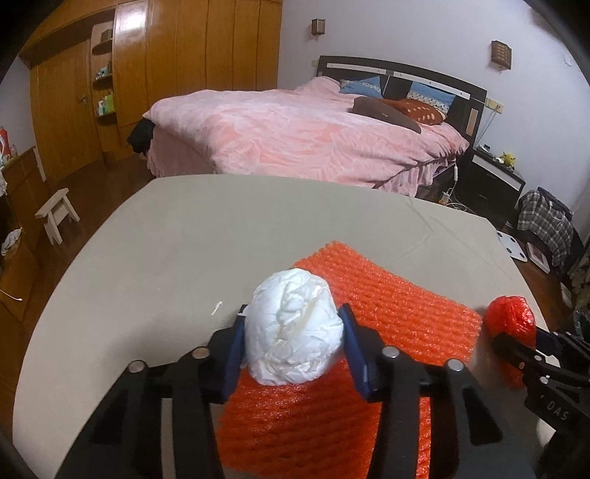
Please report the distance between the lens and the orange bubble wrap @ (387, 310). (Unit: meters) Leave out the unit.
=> 0.120
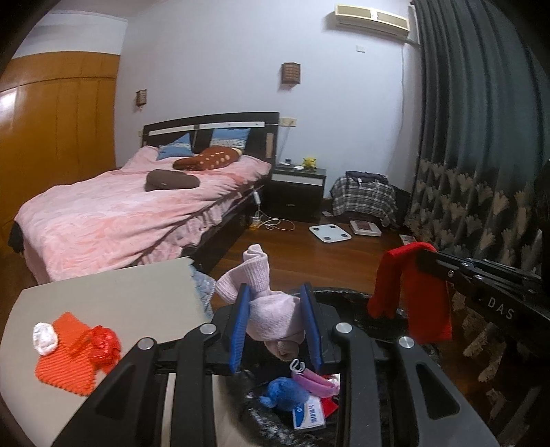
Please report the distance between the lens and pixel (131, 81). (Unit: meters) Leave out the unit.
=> 2.001
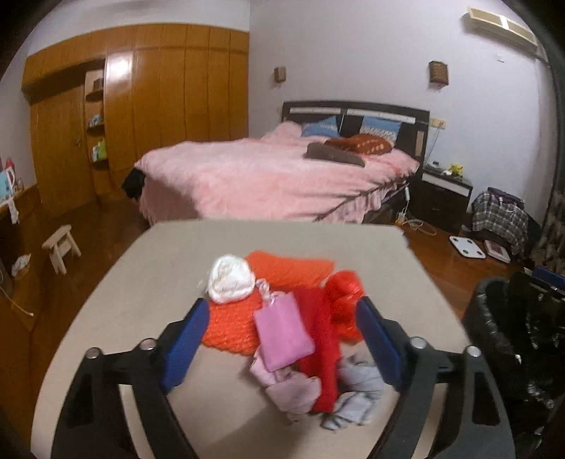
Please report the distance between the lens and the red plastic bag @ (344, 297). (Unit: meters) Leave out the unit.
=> 0.219
